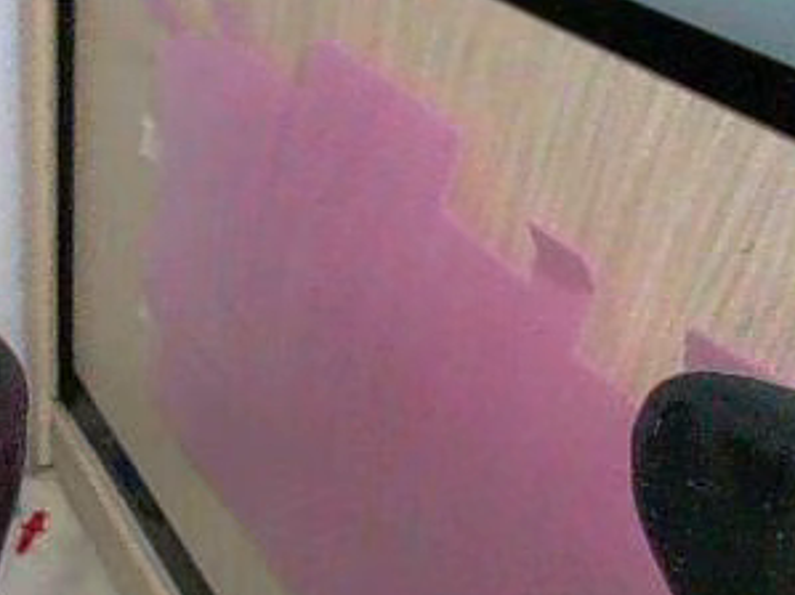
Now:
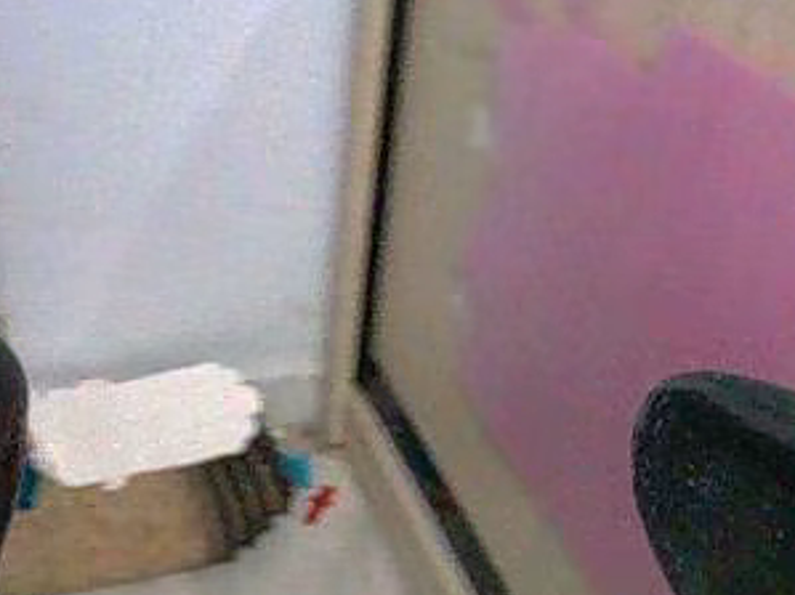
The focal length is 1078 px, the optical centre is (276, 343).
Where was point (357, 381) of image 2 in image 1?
[59, 400]
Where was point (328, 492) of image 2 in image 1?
[40, 518]
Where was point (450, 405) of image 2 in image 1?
[149, 419]
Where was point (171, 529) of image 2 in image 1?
out of view
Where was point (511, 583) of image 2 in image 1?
[221, 594]
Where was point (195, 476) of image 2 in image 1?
out of view
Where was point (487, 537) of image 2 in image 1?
[195, 551]
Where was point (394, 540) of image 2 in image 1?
[109, 559]
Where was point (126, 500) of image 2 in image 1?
out of view
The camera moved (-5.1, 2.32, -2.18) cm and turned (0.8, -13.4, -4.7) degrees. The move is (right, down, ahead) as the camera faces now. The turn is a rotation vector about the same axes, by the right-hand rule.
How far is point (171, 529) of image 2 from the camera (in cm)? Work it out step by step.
In image 1: out of view, so can't triangulate
Estimated depth ≈ 100.3 cm
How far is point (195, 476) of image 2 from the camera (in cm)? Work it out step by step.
In image 1: out of view, so can't triangulate
Estimated depth ≈ 103.5 cm
